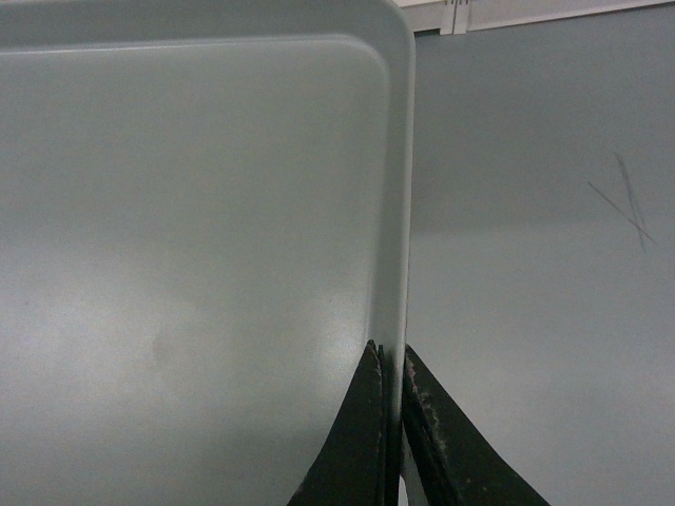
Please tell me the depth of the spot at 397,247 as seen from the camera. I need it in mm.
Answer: The estimated depth of the spot at 397,247 from the camera is 107 mm.
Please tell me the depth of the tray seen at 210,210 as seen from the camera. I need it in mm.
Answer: The estimated depth of the tray seen at 210,210 from the camera is 129 mm.
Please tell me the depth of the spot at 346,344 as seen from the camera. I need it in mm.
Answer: The estimated depth of the spot at 346,344 from the camera is 108 mm.
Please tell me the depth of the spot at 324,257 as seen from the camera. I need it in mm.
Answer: The estimated depth of the spot at 324,257 from the camera is 119 mm.
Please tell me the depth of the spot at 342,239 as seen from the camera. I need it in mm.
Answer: The estimated depth of the spot at 342,239 from the camera is 121 mm.
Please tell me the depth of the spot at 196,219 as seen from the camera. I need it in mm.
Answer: The estimated depth of the spot at 196,219 from the camera is 128 mm.
